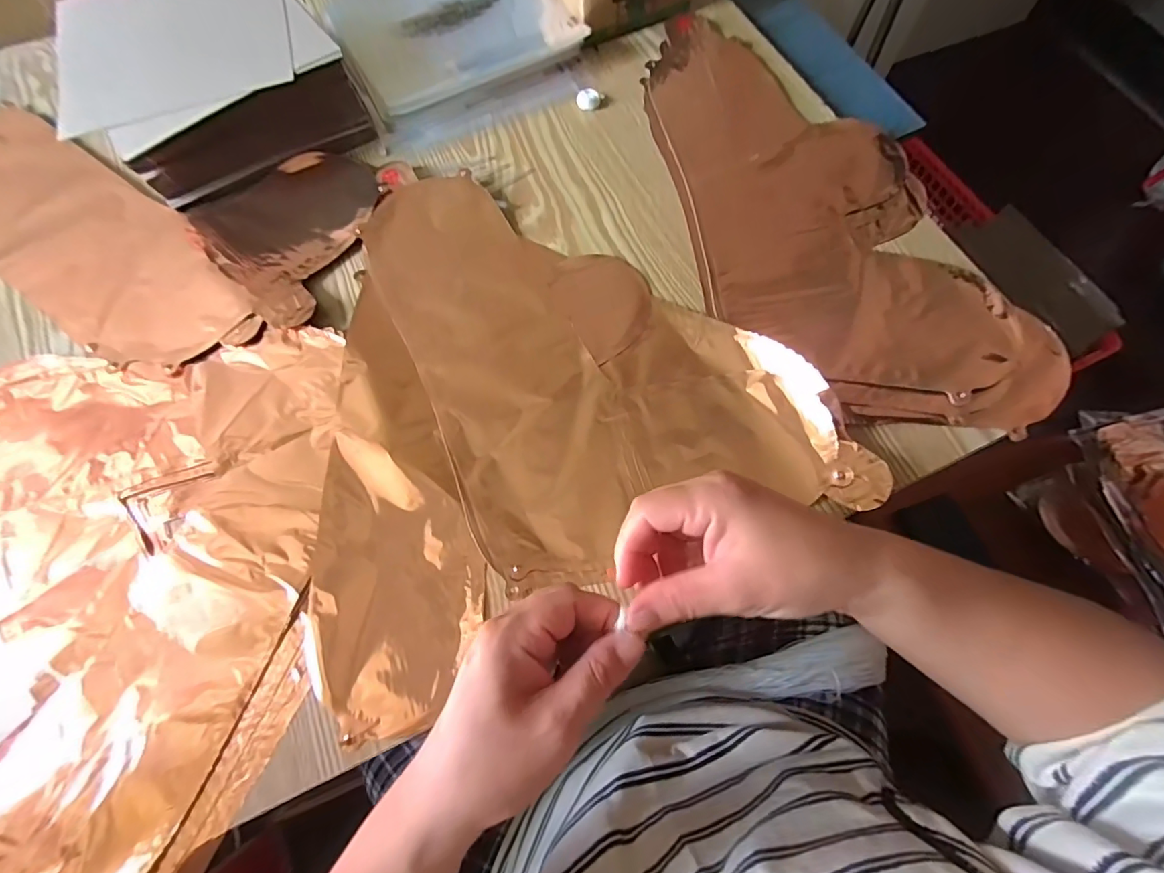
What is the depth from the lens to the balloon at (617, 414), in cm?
38.6
